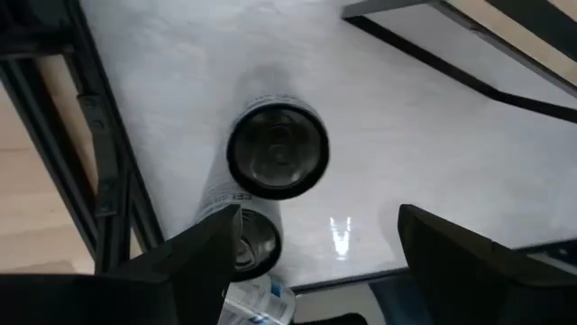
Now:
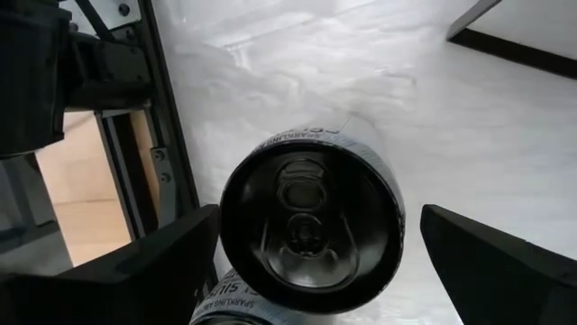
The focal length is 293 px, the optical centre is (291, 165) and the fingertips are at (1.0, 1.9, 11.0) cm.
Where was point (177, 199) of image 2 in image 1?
[115, 146]
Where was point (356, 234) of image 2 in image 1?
[304, 153]
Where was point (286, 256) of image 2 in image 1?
[267, 171]
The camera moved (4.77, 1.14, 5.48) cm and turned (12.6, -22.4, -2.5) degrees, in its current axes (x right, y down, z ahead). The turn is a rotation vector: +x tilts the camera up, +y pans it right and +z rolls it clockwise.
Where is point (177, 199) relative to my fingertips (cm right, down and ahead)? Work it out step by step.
Match in image 1: (115, 146)
Lens distortion: small
With the camera's turn undone = (115, 146) rotated by (-12.6, 22.4, 2.5) degrees = (246, 205)
Parallax in x = 246 − 177 = 69 px
Pixels from centre = 246 − 291 = -45 px
Depth = (focal length × move right − pixels from centre × move ahead) ÷ parallax = (293 × 4.77 − (-45) × 5.48) ÷ 69 = (1397.61 − (-246.6)) ÷ 69 = 1644.21 ÷ 69 = 23.8 cm
Right of the camera = (x − centre x) × depth ÷ focal length = (177 − 291) × 23.8 ÷ 293 = -9.3 cm
Down from the camera = (y − centre y) × depth ÷ focal length = (199 − 165) × 23.8 ÷ 293 = 2.8 cm
From the fingertips = (right, down, depth) − fingertips = (-9.3, 2.8, 23.8) − (1.0, 1.9, 11.0) = (-10.3, 0.9, 12.8) cm
Between the fingers? no
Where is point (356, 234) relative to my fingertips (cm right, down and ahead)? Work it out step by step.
Match in image 1: (304, 153)
Lens distortion: small
With the camera's turn undone = (304, 153) rotated by (-12.6, 22.4, 2.5) degrees = (428, 224)
Parallax in x = 428 − 356 = 72 px
Pixels from centre = 428 − 291 = 137 px
Depth = (focal length × move right − pixels from centre × move ahead) ÷ parallax = (293 × 4.77 − 137 × 5.48) ÷ 72 = (1397.61 − 750.76) ÷ 72 = 646.85 ÷ 72 = 9.0 cm
Right of the camera = (x − centre x) × depth ÷ focal length = (356 − 291) × 9.0 ÷ 293 = 2.0 cm
Down from the camera = (y − centre y) × depth ÷ focal length = (234 − 165) × 9.0 ÷ 293 = 2.1 cm
From the fingertips = (right, down, depth) − fingertips = (2.0, 2.1, 9.0) − (1.0, 1.9, 11.0) = (1.0, 0.2, -2.0) cm
Between the fingers? yes
